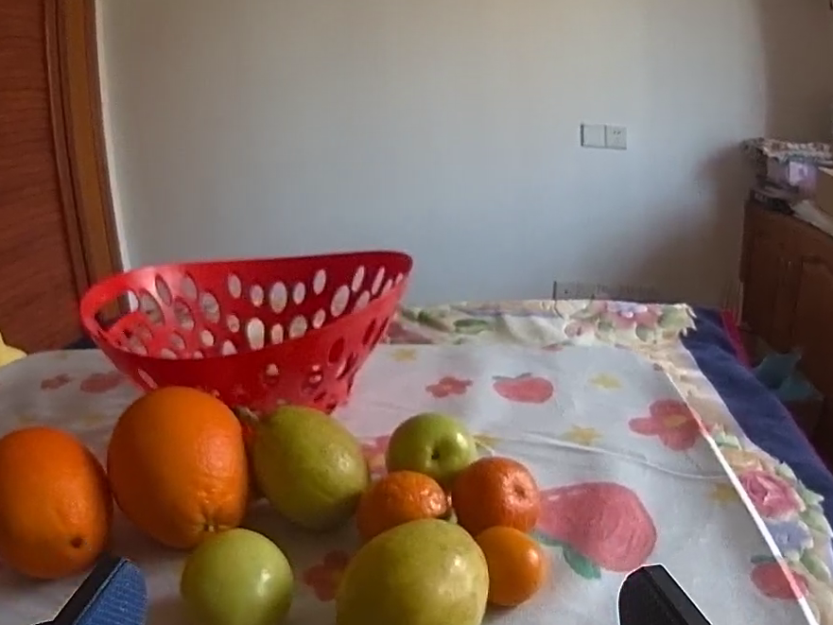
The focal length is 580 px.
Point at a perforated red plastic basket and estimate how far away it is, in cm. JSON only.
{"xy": [246, 328], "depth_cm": 51.2}
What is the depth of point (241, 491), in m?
0.283
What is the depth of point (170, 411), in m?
0.278
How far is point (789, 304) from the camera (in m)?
1.562
